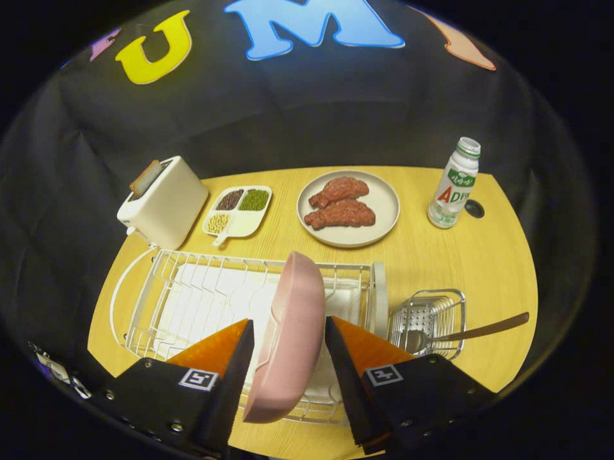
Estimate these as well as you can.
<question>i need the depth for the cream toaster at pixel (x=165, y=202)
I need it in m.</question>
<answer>0.401m</answer>
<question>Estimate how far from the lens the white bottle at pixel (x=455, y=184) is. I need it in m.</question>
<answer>0.259m</answer>
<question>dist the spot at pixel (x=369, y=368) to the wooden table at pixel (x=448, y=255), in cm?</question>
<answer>32.9cm</answer>
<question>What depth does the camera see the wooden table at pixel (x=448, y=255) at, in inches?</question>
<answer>12.2in</answer>
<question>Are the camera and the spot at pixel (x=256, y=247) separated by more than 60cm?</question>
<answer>no</answer>
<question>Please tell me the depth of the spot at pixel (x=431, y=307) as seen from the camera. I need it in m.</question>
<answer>0.237m</answer>
